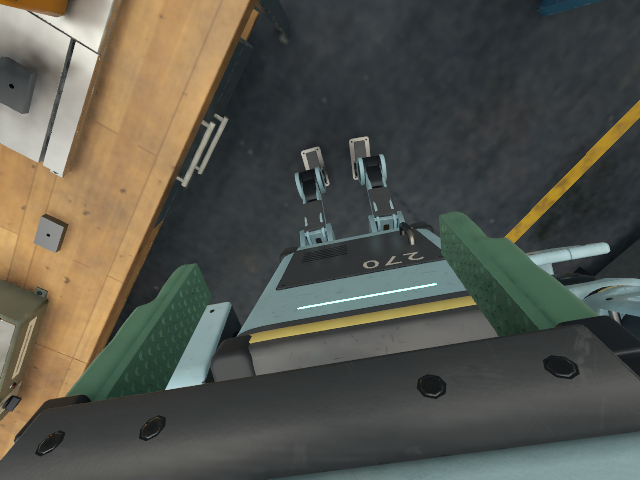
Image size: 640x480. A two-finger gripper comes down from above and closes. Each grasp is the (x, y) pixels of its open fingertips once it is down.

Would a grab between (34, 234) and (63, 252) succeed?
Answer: Yes

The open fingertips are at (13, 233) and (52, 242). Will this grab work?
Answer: No

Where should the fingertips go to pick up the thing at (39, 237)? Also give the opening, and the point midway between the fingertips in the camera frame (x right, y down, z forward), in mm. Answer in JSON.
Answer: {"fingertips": [[35, 226], [67, 242]], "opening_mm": 74, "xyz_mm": [-630, -12, 772]}

